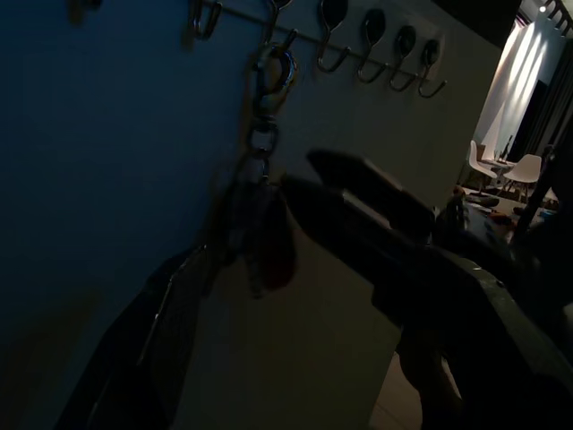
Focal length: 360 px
> Please tell me the depth of the spot at pixel (175, 368) as seen from the camera. Use cm. No need to be exact. Number only.
8
> I'd like the distance from the camera to the spot at pixel (181, 372). Use cm. No need to be exact. Number only.
8
> Would you say the spot at pixel (200, 257) or the spot at pixel (221, 159) is farther from the camera?
spot at pixel (221, 159)
> From where this photo was taken, how far away is the spot at pixel (74, 15), in cm? No need to be exact. Number only.
10
> Guess how far the spot at pixel (270, 106) is from the lens. Use cm. No need to be exact. Number only.
17
> How much distance separates the camera from the spot at pixel (281, 100), in cm? No need to be exact. Number only.
17
